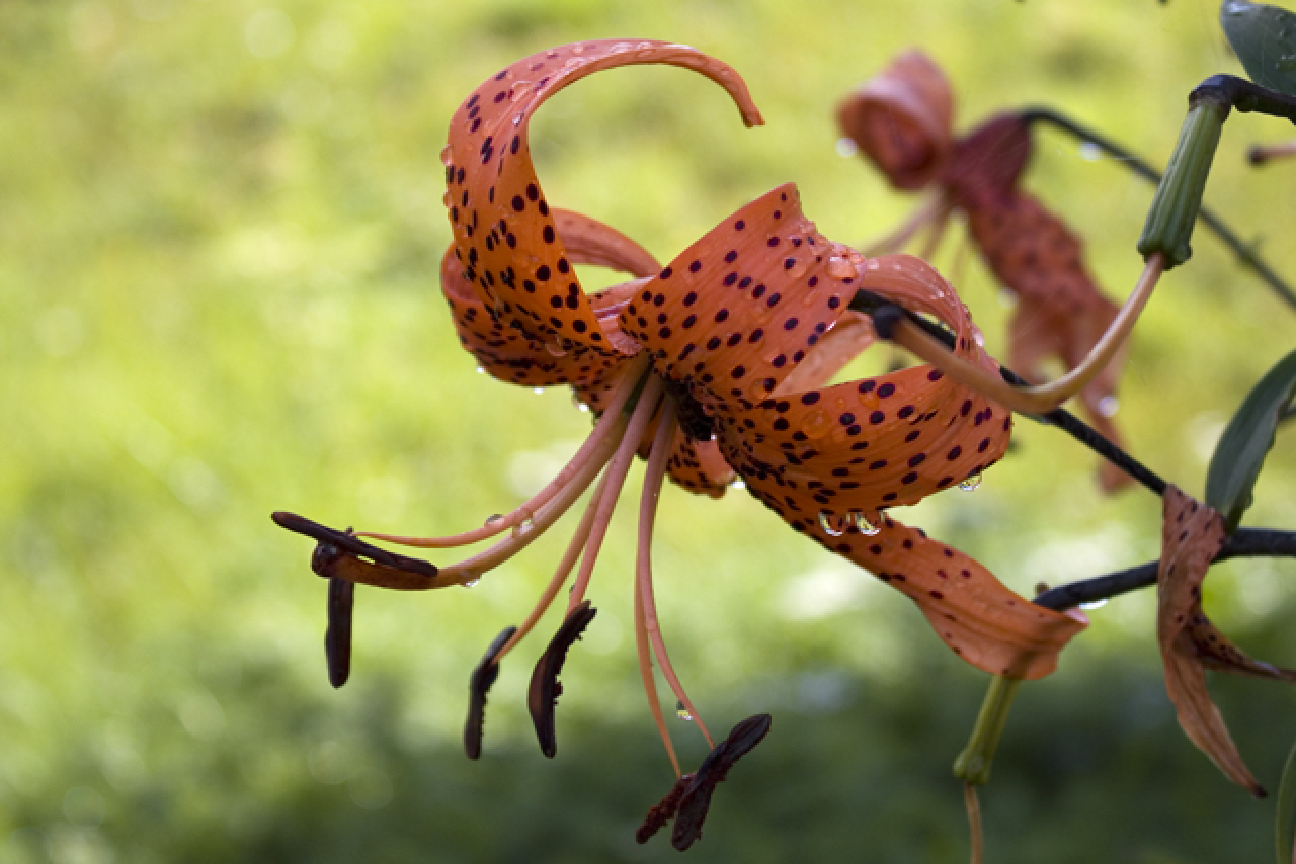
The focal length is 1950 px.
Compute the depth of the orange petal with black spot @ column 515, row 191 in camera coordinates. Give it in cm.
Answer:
25.2
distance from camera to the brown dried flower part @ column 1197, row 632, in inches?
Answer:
10.4
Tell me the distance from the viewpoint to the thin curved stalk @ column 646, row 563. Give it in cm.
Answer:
28.1
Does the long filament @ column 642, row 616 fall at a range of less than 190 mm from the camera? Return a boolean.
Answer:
false
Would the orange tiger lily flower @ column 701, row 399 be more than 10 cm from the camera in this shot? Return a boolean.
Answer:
true
